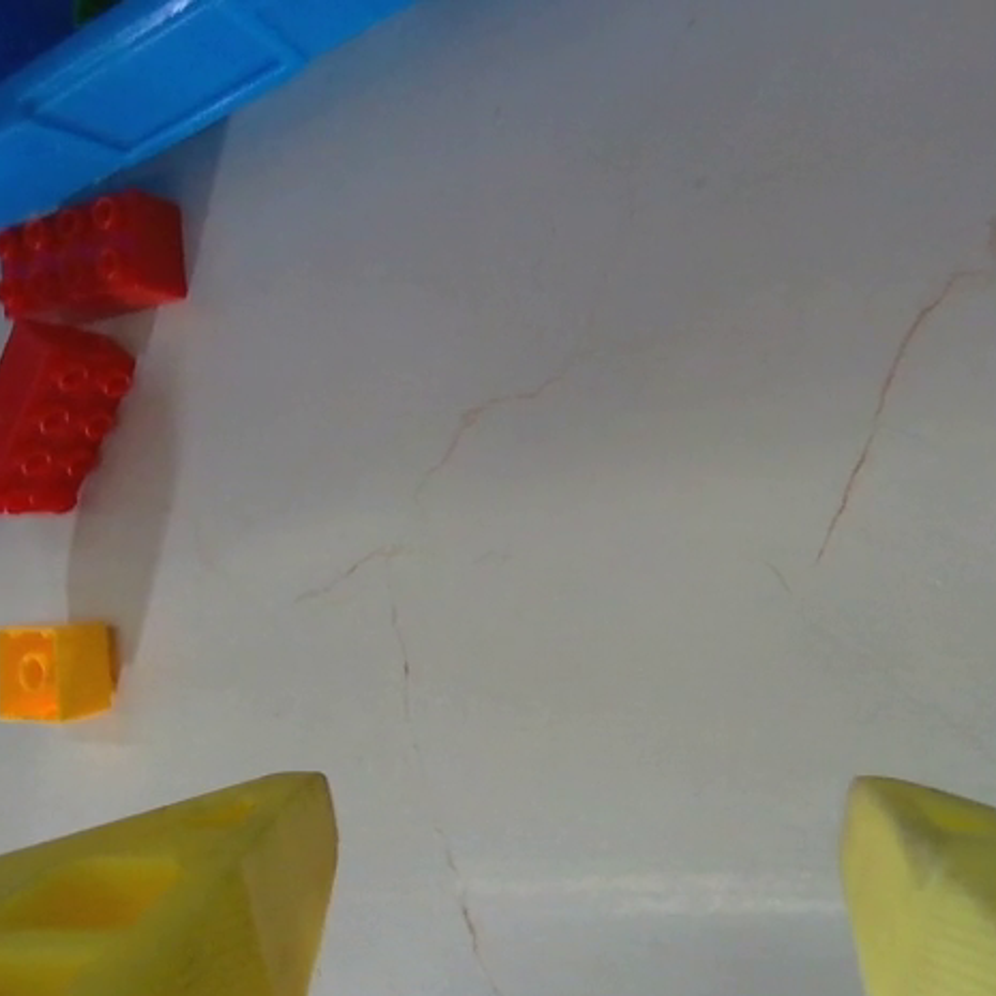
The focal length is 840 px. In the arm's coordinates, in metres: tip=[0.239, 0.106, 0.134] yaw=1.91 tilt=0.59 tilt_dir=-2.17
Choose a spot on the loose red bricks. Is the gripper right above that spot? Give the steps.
Loose red bricks: pixel (43, 414)
Going straight down, the gripper lands at: (769, 650)
Gap right in the image ≈ -0.225 m
Gap up in the image ≈ 0.063 m
Image right, in the arm's axes = (cos(yaw), sin(yaw)) = (cos(1.91), sin(1.91)) = (-0.333, 0.943)
Image up, in the arm's axes = (-sin(yaw), cos(yaw)) = (-0.943, -0.333)
Move = gap right * image right + gap up * image up = -0.225 * (-0.333, 0.943) + 0.063 * (-0.943, -0.333) = (0.016, -0.233) m
New position = tip + move = (0.239, 0.106) + (0.016, -0.233) = (0.255, -0.127) m
Distance to move = sqrt(0.016^2 + (-0.233)^2) = 0.234 m
Lined up (within 0.02 m)? 0.234 >= 0.02, so no
